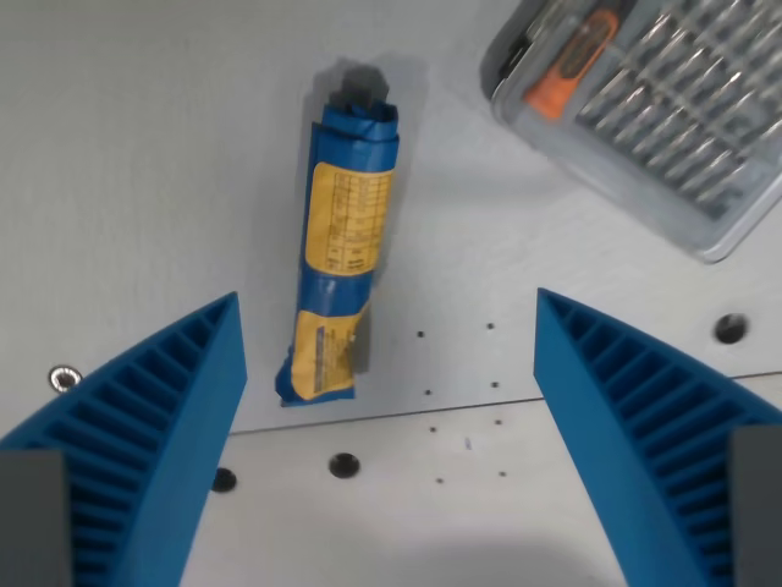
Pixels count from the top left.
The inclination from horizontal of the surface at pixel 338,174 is 21°.
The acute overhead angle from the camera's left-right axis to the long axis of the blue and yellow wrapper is 80°.
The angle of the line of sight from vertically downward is 27°.
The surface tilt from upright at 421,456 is 90°.
